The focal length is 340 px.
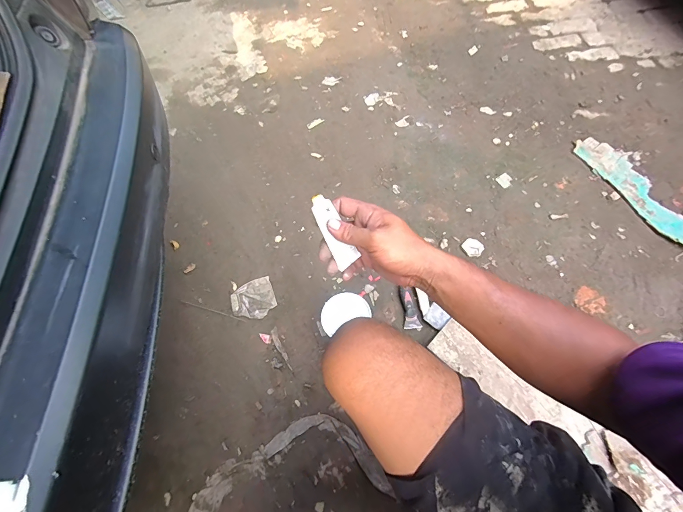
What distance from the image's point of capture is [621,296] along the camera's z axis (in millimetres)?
927

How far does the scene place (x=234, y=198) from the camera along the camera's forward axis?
1122 millimetres

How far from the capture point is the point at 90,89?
1.624 ft

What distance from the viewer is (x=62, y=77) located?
1.542 feet

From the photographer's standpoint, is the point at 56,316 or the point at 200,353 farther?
the point at 200,353

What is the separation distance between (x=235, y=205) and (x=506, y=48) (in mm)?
1328

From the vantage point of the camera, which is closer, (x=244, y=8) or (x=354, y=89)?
(x=354, y=89)

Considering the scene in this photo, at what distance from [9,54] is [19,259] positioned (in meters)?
0.274

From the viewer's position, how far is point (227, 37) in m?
1.610

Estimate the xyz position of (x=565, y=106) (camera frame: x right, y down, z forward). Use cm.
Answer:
(83.7, -55.9, 128.0)

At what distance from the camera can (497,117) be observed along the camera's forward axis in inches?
50.09

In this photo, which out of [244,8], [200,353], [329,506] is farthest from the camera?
[244,8]

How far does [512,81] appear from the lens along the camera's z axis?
1.379 meters

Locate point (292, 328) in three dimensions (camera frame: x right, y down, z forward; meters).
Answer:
(-0.134, 0.198, 0.937)

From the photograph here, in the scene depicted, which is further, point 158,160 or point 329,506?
point 329,506

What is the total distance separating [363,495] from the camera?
748 millimetres

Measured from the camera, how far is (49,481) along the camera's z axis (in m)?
0.289

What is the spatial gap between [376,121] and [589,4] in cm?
126.5

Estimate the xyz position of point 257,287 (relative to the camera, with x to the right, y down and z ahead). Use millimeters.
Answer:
(-240, 91, 985)

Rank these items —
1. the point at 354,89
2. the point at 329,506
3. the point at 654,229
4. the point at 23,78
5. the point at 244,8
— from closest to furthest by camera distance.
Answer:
the point at 23,78
the point at 329,506
the point at 654,229
the point at 354,89
the point at 244,8

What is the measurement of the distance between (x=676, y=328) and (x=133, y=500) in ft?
4.509

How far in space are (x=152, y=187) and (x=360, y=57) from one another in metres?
1.287

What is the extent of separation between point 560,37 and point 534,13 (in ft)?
0.645
